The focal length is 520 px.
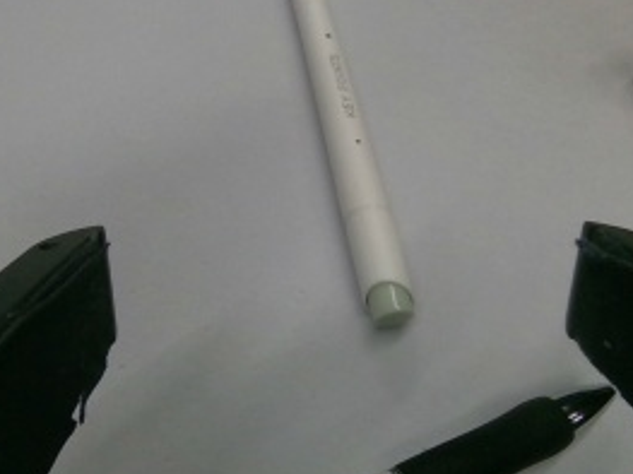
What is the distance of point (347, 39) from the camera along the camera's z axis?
191 millimetres

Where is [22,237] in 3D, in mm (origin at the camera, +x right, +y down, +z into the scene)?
(-80, 0, 137)

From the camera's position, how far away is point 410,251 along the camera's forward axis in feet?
0.477

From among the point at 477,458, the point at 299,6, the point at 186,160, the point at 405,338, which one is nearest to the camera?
the point at 477,458

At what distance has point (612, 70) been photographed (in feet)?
0.634

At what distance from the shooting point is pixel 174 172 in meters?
0.153

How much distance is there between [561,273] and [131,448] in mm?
118

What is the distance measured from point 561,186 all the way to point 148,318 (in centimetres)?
12.6

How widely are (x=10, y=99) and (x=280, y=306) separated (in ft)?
0.372

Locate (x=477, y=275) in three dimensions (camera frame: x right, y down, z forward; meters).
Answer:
(0.043, 0.010, 0.143)

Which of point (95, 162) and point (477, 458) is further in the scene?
point (95, 162)

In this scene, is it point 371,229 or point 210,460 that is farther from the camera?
point 371,229

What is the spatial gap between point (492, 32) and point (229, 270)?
5.51 inches

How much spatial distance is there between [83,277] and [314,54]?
0.120m

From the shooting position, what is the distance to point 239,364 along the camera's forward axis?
4.91 inches

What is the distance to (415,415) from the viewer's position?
122 mm

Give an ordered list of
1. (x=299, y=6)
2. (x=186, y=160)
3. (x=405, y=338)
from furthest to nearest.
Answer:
(x=299, y=6) > (x=186, y=160) > (x=405, y=338)

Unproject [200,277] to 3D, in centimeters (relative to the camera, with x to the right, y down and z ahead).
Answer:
(-3.0, 1.1, 13.5)

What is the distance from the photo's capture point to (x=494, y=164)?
16.4 cm

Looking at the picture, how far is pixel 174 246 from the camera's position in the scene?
0.458 feet

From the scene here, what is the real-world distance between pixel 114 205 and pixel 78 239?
6.7 cm

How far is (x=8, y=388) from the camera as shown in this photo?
0.195ft
